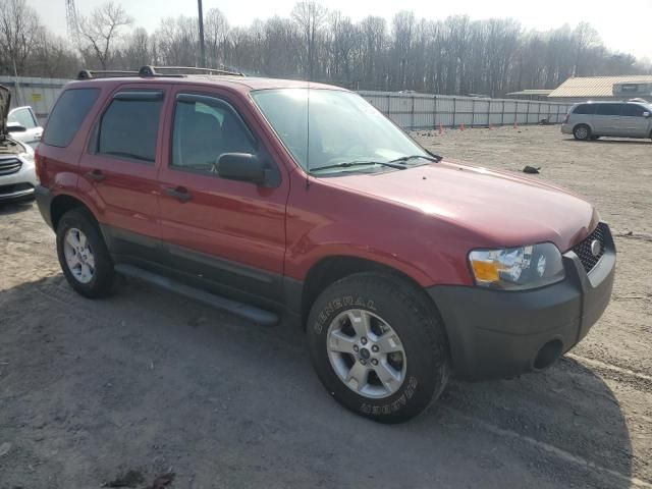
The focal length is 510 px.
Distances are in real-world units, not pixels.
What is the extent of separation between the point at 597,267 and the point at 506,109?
45077 millimetres

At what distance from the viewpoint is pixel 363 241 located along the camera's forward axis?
2762mm

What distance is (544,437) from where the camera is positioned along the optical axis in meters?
2.80

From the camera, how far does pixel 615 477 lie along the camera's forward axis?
8.21 ft

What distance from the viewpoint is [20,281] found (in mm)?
5227

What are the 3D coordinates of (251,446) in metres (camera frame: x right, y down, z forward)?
(-0.40, 1.09, 2.73)

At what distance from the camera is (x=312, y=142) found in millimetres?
3389

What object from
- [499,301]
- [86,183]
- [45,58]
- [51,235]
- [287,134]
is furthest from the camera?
[45,58]

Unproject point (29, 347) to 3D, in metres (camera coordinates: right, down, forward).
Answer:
(-2.25, 0.78, 3.83)

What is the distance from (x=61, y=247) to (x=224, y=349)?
219 centimetres

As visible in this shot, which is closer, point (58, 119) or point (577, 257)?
point (577, 257)

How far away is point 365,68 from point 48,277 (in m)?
44.1

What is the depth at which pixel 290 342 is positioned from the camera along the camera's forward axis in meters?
3.92

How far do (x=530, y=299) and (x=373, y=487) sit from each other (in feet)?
3.90

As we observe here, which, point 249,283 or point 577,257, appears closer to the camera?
point 577,257

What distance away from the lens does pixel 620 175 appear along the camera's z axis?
1302 centimetres

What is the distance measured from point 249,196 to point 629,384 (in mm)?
2752

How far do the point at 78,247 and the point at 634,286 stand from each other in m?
5.36

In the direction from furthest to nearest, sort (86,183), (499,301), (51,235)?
(51,235) → (86,183) → (499,301)

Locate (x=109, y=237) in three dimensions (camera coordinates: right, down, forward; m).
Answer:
(-1.87, -0.06, 4.38)

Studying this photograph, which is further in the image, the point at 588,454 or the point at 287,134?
the point at 287,134

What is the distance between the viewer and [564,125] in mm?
25906

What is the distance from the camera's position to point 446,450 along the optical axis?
271cm
